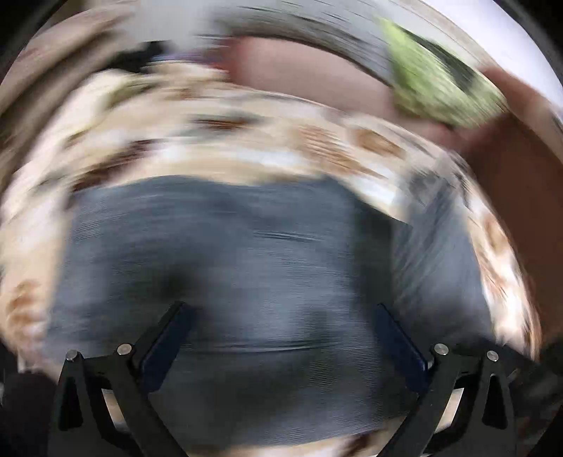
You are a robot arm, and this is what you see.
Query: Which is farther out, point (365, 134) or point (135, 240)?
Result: point (365, 134)
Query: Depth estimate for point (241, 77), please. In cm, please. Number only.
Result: 48
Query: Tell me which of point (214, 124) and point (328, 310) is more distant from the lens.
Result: point (214, 124)
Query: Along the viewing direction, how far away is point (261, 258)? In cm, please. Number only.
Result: 17
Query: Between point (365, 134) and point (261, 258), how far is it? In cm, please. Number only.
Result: 40
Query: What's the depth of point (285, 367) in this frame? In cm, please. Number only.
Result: 12
